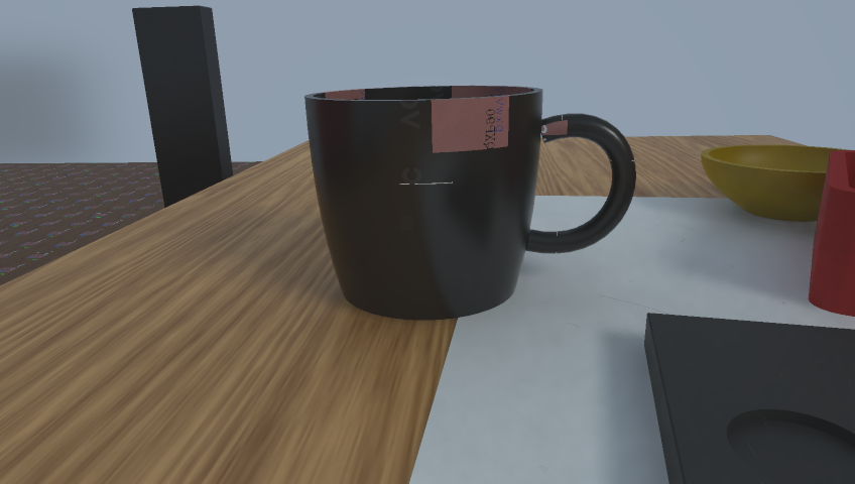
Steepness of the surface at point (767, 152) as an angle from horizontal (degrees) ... 76
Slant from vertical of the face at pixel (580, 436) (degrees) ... 90
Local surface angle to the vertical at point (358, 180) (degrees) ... 3
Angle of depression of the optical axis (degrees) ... 18
